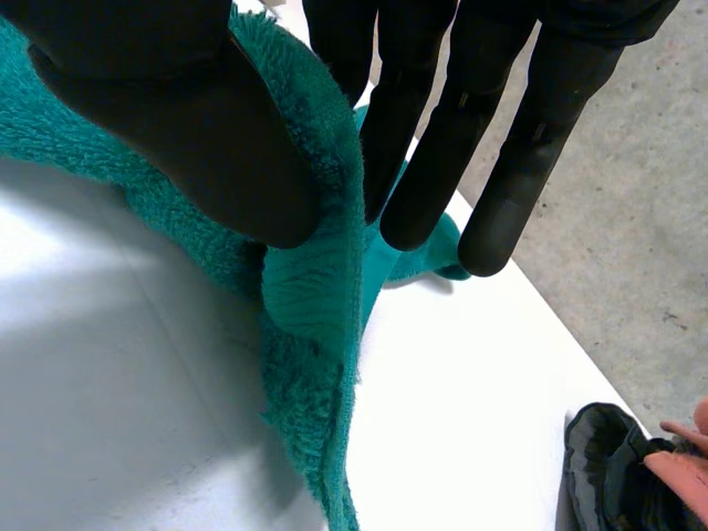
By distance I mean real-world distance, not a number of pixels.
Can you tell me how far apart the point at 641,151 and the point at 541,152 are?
0.507 m

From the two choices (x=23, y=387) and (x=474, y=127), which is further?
(x=474, y=127)

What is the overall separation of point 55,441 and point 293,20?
0.570 meters

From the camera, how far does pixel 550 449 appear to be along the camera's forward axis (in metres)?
0.307

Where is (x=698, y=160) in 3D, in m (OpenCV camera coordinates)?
(0.401, -0.116, 0.496)

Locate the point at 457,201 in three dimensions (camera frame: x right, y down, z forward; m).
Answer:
(0.145, -0.081, 0.590)

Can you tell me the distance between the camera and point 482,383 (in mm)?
297

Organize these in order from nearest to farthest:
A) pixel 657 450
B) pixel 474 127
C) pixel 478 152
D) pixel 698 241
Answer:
pixel 474 127 → pixel 657 450 → pixel 698 241 → pixel 478 152

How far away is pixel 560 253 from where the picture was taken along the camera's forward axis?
58.3 centimetres

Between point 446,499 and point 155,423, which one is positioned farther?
point 446,499

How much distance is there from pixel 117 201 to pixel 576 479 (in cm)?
31.3

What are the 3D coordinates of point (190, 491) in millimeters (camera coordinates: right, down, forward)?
(-47, 67, 126)

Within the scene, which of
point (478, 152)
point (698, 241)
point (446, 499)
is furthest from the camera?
point (478, 152)

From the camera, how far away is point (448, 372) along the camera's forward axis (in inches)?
10.76

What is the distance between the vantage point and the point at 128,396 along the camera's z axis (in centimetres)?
13.1

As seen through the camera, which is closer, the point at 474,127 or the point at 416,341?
the point at 474,127

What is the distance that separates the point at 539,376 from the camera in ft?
1.258

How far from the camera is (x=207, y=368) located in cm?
15.5

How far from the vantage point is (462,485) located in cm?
21.4

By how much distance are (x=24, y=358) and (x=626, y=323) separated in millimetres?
622

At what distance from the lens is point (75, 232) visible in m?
0.152

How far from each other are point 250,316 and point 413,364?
0.356 ft

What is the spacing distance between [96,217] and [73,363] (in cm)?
6.1
